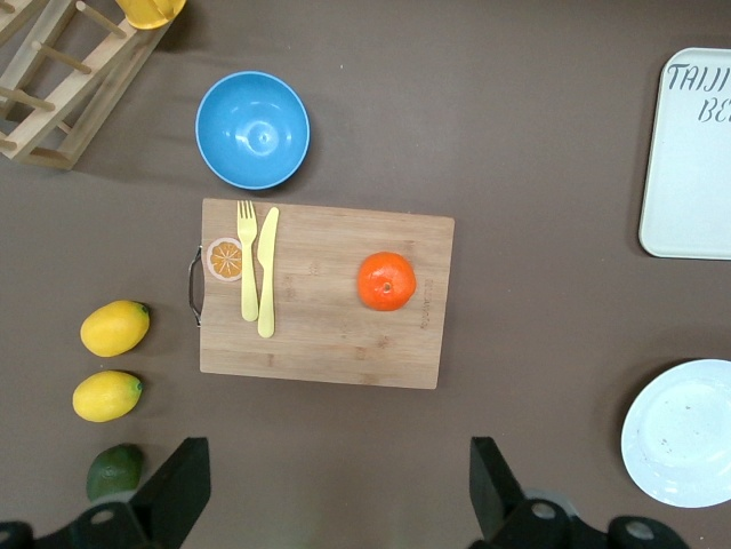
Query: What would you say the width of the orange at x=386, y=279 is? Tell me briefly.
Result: Just about 2.8 in.
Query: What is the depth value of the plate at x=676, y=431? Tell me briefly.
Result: Roughly 25.1 in.
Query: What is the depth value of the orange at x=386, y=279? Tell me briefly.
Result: 21.1 in from the camera.
